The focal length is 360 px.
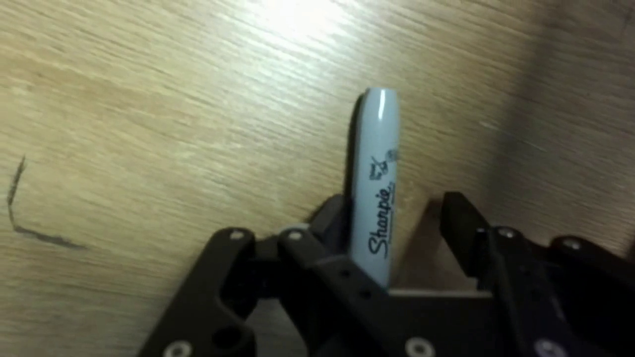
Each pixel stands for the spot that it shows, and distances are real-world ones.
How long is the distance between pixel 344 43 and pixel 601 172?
0.540ft

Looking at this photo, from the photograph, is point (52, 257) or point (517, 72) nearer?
point (52, 257)

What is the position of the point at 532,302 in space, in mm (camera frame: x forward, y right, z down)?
(84, 49, 28)

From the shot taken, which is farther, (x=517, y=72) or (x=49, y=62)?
(x=517, y=72)

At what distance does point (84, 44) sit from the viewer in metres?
0.146

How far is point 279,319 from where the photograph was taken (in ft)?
0.570

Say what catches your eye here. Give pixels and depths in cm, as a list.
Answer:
- green marker (377, 174): 15.7 cm
- counter (173, 124): 15.6 cm

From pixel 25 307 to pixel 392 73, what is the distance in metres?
0.190

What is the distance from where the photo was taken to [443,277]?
0.192 meters

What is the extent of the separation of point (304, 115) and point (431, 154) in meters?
0.067

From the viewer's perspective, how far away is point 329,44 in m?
0.167

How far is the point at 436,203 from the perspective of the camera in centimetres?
18.7

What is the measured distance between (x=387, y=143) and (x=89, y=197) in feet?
0.418

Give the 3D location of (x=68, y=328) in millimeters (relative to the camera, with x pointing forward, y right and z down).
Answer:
(155, -107, 63)

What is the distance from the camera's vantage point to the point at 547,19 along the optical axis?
190 mm

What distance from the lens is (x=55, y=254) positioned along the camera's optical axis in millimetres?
151

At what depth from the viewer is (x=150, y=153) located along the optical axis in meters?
0.155
